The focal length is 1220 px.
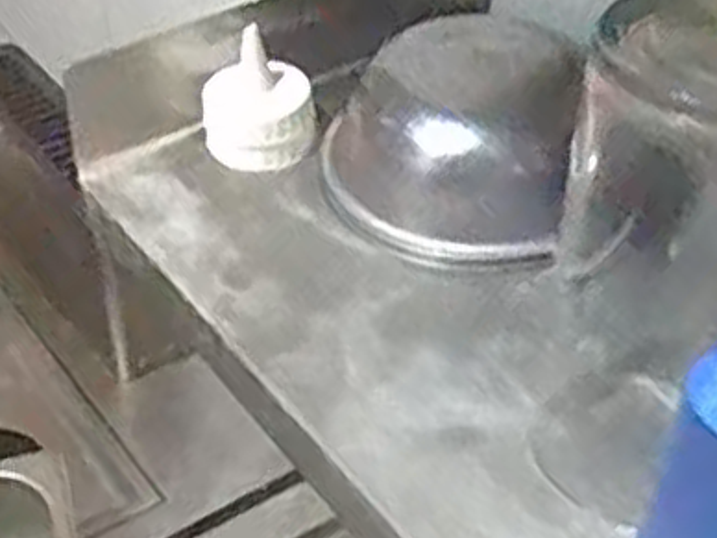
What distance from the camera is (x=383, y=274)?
1.449ft

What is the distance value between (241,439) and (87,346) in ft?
0.498

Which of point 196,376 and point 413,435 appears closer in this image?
point 413,435

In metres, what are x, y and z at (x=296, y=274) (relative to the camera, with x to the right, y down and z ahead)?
(-0.022, 0.002, 0.439)

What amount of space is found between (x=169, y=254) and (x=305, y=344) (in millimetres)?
69

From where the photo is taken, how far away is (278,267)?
0.443 meters

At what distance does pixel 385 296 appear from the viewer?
43.1 cm

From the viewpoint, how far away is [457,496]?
1.189 ft

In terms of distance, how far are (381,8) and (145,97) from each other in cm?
11.4

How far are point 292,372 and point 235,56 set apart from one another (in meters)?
0.156

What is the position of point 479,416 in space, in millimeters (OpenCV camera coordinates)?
(38, 46, 388)

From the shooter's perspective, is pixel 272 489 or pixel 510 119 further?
pixel 272 489

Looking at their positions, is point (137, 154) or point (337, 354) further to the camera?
point (137, 154)

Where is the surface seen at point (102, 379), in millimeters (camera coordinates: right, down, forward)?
(-200, 87, 948)

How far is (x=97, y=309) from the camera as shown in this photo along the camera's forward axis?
959 millimetres

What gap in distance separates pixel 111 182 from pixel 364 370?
139mm

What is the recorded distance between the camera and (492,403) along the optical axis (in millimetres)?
392

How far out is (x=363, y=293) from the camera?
0.430 m

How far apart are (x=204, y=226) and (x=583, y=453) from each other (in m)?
0.165

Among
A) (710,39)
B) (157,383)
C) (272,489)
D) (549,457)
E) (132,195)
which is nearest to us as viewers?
(710,39)

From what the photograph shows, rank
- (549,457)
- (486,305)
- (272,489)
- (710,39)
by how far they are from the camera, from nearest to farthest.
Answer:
(710,39), (549,457), (486,305), (272,489)

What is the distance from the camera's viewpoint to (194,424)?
3.023ft

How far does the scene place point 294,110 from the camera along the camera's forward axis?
0.477 m
